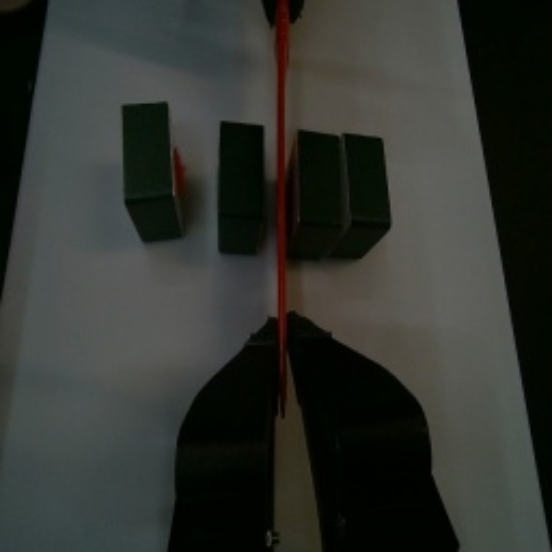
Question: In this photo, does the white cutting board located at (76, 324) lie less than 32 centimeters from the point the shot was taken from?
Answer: yes

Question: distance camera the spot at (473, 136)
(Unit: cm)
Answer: I'd say 19.4 centimeters.

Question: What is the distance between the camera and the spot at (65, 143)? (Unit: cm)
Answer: 16.2 centimeters or so.

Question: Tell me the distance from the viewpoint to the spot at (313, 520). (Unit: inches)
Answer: Maybe 5.7 inches.

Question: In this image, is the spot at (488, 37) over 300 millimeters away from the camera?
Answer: no

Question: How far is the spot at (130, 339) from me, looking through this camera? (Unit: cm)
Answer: 14.9 centimeters or so.

